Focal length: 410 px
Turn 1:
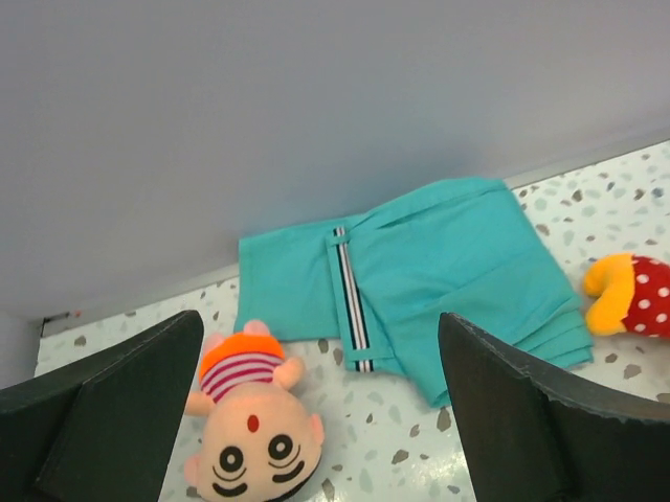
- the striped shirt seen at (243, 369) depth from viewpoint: 41.1 centimeters.
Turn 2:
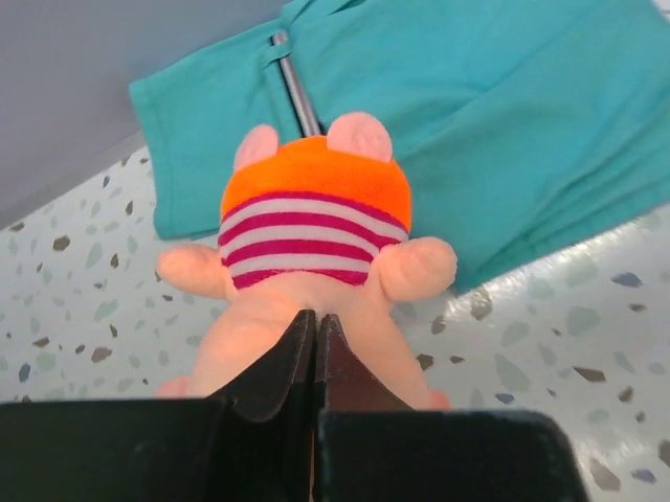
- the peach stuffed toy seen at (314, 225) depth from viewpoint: 16.3 centimeters.
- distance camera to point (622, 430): 24.5 centimeters.
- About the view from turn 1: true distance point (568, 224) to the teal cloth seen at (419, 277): 21.9 centimeters.
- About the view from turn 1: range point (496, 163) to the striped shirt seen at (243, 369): 42.5 centimeters.
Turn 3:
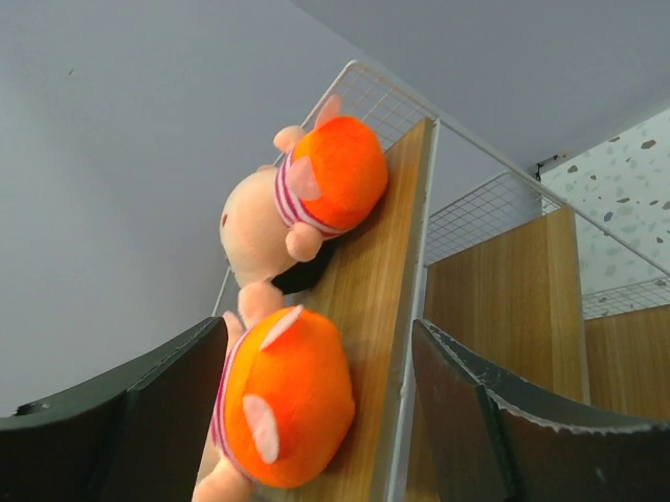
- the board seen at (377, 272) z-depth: 27.1 centimeters.
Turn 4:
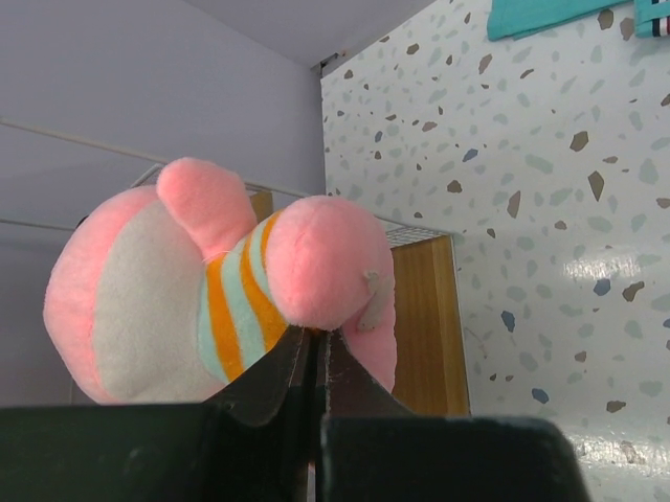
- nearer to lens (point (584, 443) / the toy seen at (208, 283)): The toy seen at (208, 283).
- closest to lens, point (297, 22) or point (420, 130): Point (420, 130).
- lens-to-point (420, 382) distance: 45.6 centimeters.
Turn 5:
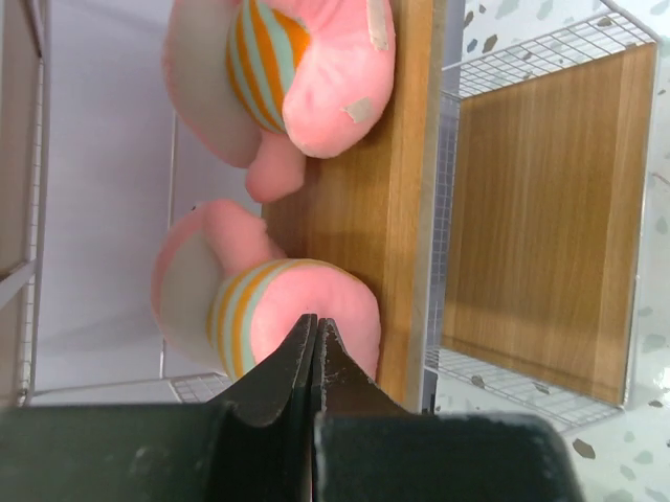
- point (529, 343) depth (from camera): 38.9 centimeters.
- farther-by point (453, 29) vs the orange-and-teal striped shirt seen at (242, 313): 32.7 centimeters.
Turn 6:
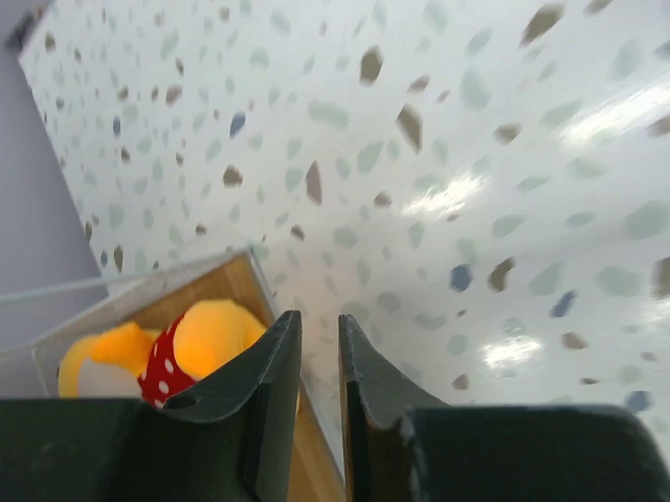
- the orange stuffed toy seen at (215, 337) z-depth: 23.5 centimeters.
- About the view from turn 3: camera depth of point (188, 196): 46.1 centimeters.
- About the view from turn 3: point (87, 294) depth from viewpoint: 38.8 centimeters.
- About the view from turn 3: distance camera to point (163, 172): 45.3 centimeters.
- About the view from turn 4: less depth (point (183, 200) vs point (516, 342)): Point (183, 200).
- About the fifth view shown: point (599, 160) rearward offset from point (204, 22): 13.3 centimeters.
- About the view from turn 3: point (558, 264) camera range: 34.5 centimeters.
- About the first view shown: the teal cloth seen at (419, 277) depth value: 46.7 centimeters.
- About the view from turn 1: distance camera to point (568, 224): 51.9 centimeters.
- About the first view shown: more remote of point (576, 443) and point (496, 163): Point (496, 163).
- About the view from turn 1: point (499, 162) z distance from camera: 56.3 centimeters.
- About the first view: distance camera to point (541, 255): 45.7 centimeters.
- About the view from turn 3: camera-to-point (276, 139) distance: 33.2 centimeters.
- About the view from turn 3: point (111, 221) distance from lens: 41.5 centimeters.
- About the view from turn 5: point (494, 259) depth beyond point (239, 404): 35.5 centimeters.
